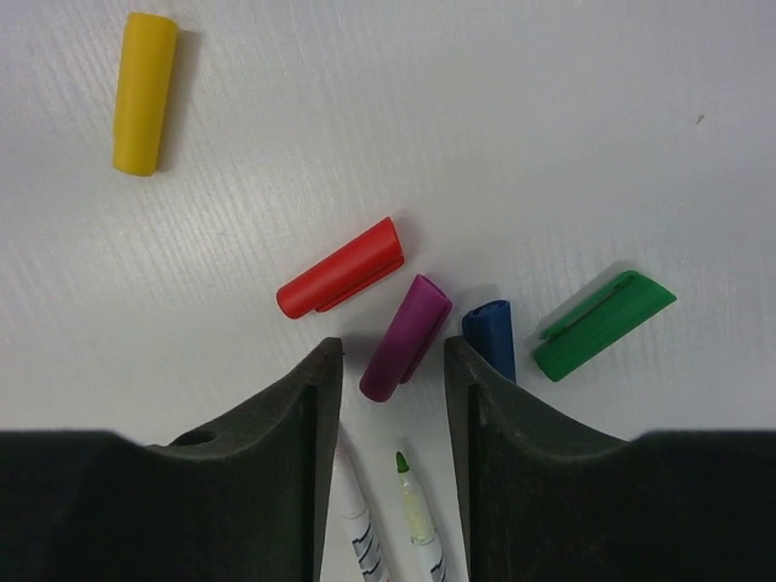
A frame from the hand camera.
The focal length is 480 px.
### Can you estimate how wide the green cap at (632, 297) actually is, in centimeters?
1.4 cm

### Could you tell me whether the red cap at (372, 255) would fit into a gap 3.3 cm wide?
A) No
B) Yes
B

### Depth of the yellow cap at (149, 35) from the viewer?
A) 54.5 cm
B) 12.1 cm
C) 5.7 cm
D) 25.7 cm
B

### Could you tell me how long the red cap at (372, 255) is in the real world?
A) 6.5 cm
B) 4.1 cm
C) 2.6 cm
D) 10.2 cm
B

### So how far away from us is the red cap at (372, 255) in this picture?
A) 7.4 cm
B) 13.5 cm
B

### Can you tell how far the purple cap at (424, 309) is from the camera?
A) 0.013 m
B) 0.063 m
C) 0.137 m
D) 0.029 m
C

